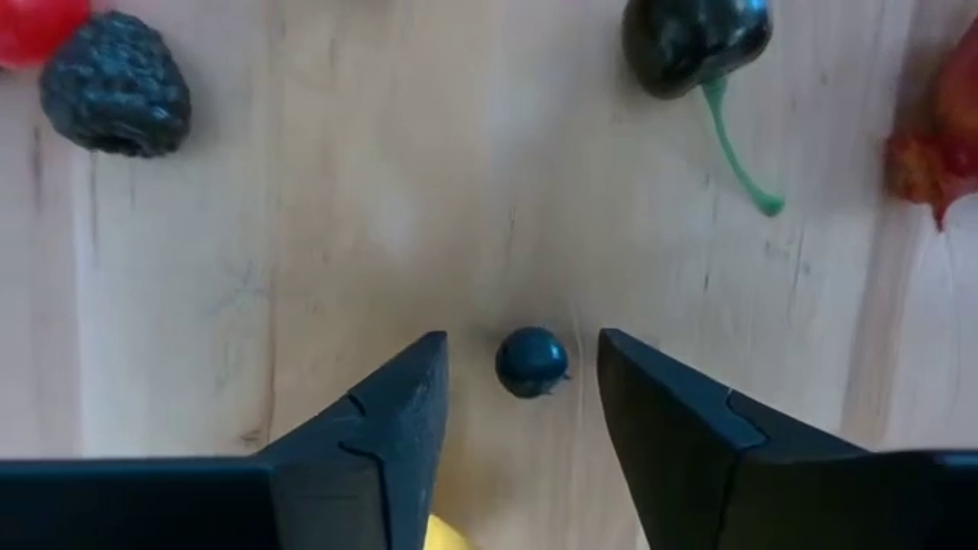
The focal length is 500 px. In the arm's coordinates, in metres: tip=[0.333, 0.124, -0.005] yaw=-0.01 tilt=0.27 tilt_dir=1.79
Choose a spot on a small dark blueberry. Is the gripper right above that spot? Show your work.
Small dark blueberry: at (532, 362)
Where the gripper would land: (533, 358)
Gap right in the image ≈ 0.000 m
Gap up in the image ≈ 0.000 m
Image right, in the arm's axes = (cos(yaw), sin(yaw)) = (cos(-0.01), sin(-0.01)) = (1.000, -0.010)
Image up, in the arm's axes = (-sin(yaw), cos(yaw)) = (0.010, 1.000)
Move = gap right · image right + gap up · image up = 0.000 · (1.000, -0.010) + 0.000 · (0.010, 1.000) = (0.000, 0.000) m
Goal = tip + move = (0.333, 0.124) + (0.000, 0.000) = (0.333, 0.124) m
Length of the move = √(0.000² + 0.000²) = 0.000 m
Lined up (within 0.02 m)? 0.000 < 0.02, so yes
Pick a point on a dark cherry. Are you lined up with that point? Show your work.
Dark cherry: at (696, 37)
Where the gripper would land: (533, 358)
Gap right in the image ≈ 0.027 m
Gap up in the image ≈ 0.062 m
Image right, in the arm's axes = (cos(yaw), sin(yaw)) = (cos(-0.01), sin(-0.01)) = (1.000, -0.010)
Image up, in the arm's axes = (-sin(yaw), cos(yaw)) = (0.010, 1.000)
Move = gap right · image right + gap up · image up = 0.027 · (1.000, -0.010) + 0.062 · (0.010, 1.000) = (0.028, 0.062) m
Goal = tip + move = (0.333, 0.124) + (0.028, 0.062) = (0.361, 0.186) m
Length of the move = √(0.028² + 0.062²) = 0.068 m
Lined up (within 0.02 m)? 0.068 ≥ 0.02, so no
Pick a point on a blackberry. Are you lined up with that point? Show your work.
Blackberry: at (113, 84)
Where the gripper would land: (533, 358)
Gap right in the image ≈ -0.077 m
Gap up in the image ≈ 0.054 m
Image right, in the arm's axes = (cos(yaw), sin(yaw)) = (cos(-0.01), sin(-0.01)) = (1.000, -0.010)
Image up, in the arm's axes = (-sin(yaw), cos(yaw)) = (0.010, 1.000)
Move = gap right · image right + gap up · image up = -0.077 · (1.000, -0.010) + 0.054 · (0.010, 1.000) = (-0.076, 0.055) m
Goal = tip + move = (0.333, 0.124) + (-0.076, 0.055) = (0.257, 0.179) m
Length of the move = √((-0.076)² + 0.055²) = 0.094 m
Lined up (within 0.02 m)? 0.094 ≥ 0.02, so no
